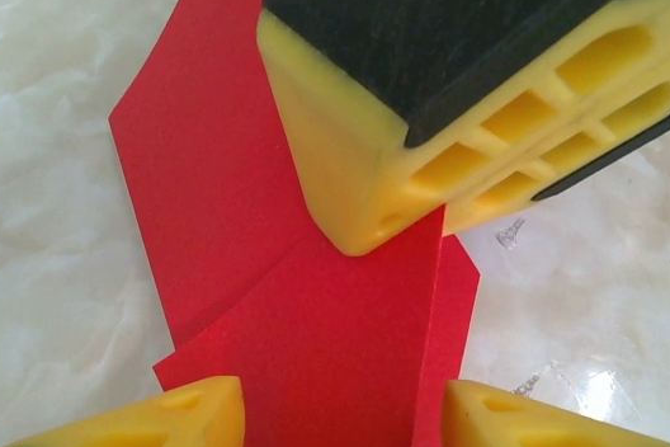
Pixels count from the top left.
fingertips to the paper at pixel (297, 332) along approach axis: 0.012 m
